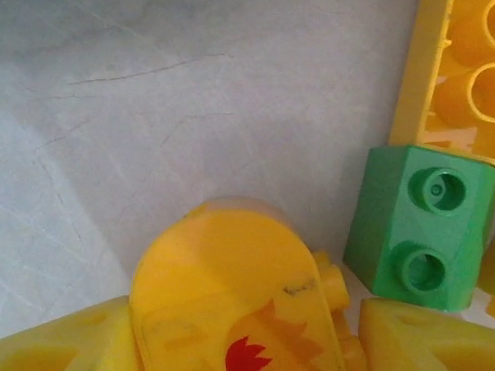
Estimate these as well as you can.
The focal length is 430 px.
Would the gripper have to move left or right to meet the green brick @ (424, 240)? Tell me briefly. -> The answer is right.
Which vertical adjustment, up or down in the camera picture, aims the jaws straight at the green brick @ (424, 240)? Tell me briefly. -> Up, in the image.
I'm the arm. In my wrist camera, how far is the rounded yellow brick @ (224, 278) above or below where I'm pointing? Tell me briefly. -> It's 1.7cm up.
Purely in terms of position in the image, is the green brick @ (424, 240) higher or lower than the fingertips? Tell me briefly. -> In the image, the green brick @ (424, 240) appears higher than the fingertips.
